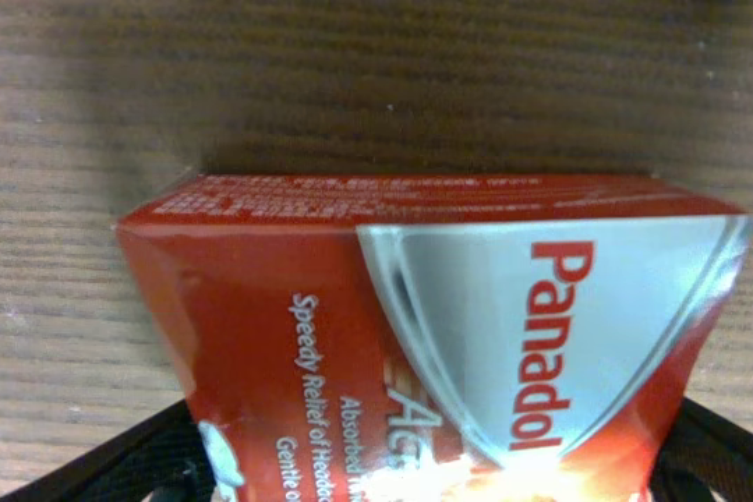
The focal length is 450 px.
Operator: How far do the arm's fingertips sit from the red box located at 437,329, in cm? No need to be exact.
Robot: 4 cm
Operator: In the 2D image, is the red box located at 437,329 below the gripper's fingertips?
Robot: no
